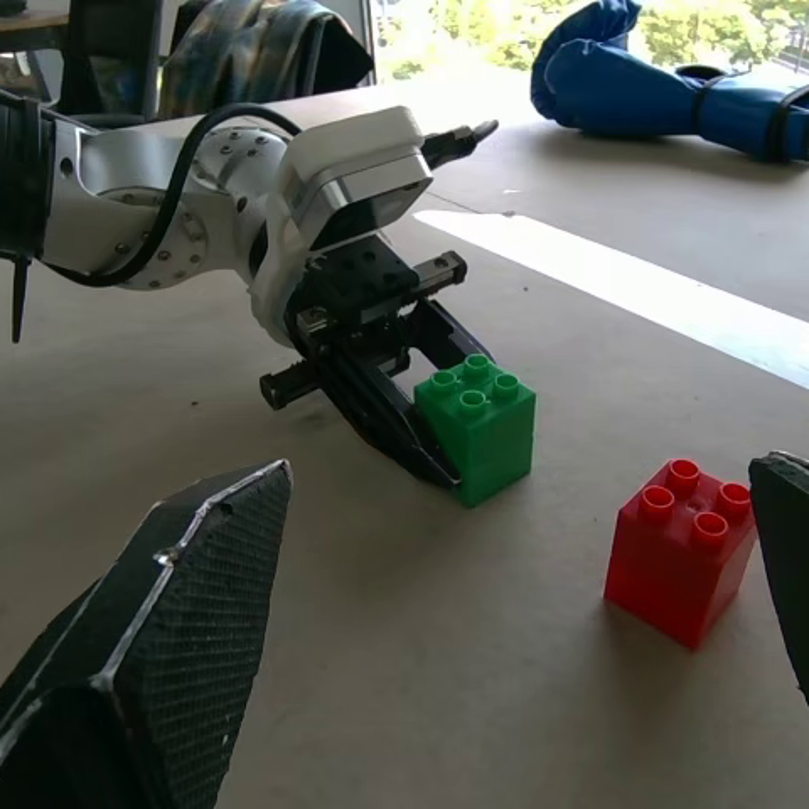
how wide the green cube at (477, 408) is?
[A] 2.6cm
[B] 3.6cm
[C] 5.1cm
B
Find the distance between the green cube at (477, 408) and the camera.
[A] 22.1cm
[B] 12.5cm
A
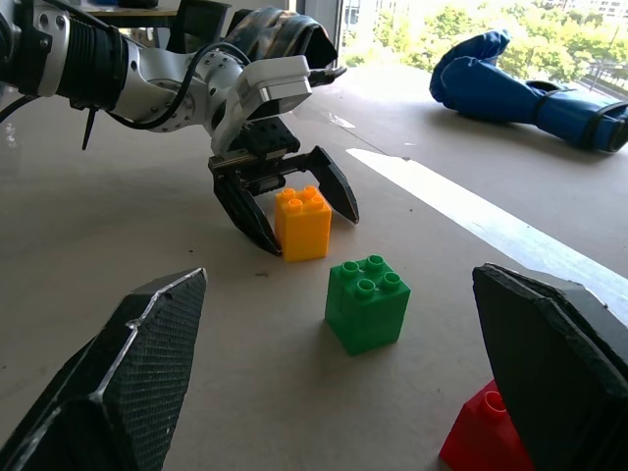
how wide the yellow cube at (301, 211) is?
[A] 2.1cm
[B] 11.7cm
[C] 6.6cm
[D] 3.7cm
D
Find the distance between the green cube at (367, 294) and the camera.
[A] 39.3cm
[B] 18.8cm
B
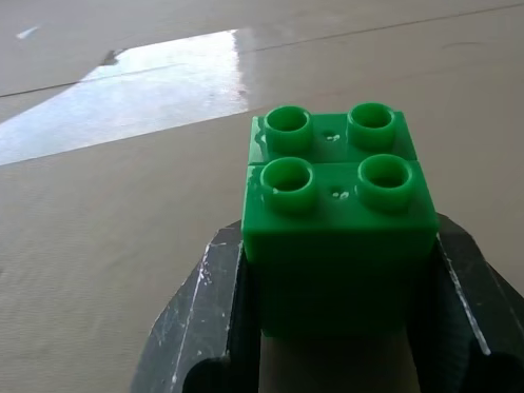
Find the distance between the green cube and the camera.
[A] 4.6cm
[B] 3.0cm
[C] 6.9cm
[D] 10.4cm
C
